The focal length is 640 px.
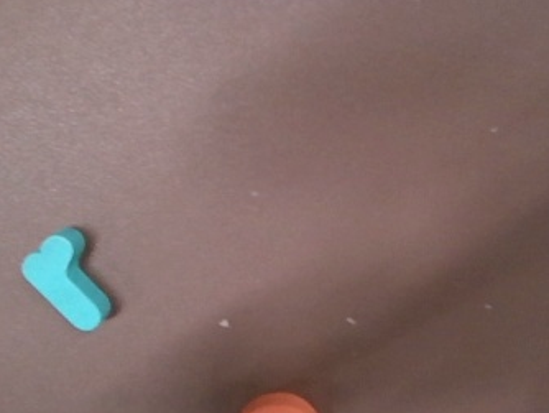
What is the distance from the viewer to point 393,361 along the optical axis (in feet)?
0.573

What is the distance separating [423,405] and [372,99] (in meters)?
0.087

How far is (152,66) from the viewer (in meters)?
0.167

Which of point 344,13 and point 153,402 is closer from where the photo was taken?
point 344,13

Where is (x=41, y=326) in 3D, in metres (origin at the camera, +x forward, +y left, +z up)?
(0.182, 0.065, -0.034)

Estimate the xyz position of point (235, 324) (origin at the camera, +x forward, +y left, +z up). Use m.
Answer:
(0.177, 0.011, -0.033)

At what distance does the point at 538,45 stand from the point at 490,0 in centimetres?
1.6

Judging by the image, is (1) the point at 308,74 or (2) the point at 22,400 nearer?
(1) the point at 308,74

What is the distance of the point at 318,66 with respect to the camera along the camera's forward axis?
0.534ft

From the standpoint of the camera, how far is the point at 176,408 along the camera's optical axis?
0.601 ft

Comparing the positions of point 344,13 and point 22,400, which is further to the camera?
point 22,400

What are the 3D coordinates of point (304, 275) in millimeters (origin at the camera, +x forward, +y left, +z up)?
(173, -8, -19)

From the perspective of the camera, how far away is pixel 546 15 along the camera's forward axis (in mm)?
155

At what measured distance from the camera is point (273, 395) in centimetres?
17.8

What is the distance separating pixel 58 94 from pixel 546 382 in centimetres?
15.4

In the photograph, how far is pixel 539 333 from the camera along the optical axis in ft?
0.555

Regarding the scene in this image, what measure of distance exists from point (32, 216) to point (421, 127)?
0.106m

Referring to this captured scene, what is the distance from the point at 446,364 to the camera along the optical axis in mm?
173

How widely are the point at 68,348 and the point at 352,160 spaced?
96 mm

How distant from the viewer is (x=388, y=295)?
6.75 inches

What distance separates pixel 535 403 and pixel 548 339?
0.020m
